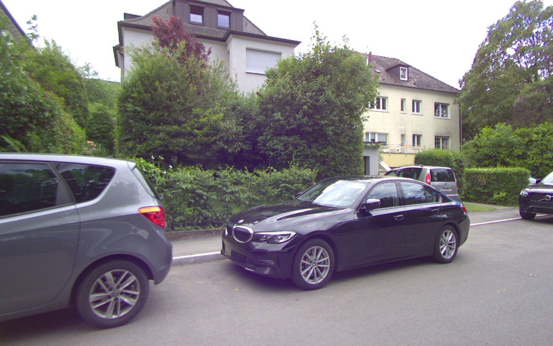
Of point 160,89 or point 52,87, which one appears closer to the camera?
point 52,87

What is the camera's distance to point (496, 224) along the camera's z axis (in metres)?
9.31

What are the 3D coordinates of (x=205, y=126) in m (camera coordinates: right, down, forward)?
(-2.48, -1.55, 11.07)

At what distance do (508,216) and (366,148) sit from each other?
7.07m

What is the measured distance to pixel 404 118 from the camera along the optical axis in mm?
28397

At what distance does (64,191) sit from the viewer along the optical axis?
2.88 m

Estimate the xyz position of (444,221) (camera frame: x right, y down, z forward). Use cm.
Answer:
(287, 80, 568)

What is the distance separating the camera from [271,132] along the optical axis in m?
12.2

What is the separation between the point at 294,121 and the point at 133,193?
9.08 m

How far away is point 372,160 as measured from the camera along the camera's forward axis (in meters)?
17.0

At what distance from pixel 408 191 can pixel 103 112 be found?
22779 mm

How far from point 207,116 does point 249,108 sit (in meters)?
3.30

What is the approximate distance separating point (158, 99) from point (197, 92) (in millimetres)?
1446

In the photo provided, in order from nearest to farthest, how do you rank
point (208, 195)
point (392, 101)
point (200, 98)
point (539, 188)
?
point (208, 195)
point (539, 188)
point (200, 98)
point (392, 101)

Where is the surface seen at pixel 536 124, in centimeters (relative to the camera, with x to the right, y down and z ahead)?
(1663, -297, 2137)

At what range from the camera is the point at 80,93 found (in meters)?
11.4

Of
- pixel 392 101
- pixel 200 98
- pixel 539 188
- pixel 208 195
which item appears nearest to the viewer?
pixel 208 195

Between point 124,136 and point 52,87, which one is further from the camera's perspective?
point 124,136

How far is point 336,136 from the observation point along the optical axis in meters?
12.7

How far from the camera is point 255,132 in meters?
12.7

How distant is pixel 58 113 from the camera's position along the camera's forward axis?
6.39 metres

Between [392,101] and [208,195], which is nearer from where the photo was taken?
[208,195]

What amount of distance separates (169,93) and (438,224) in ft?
33.9
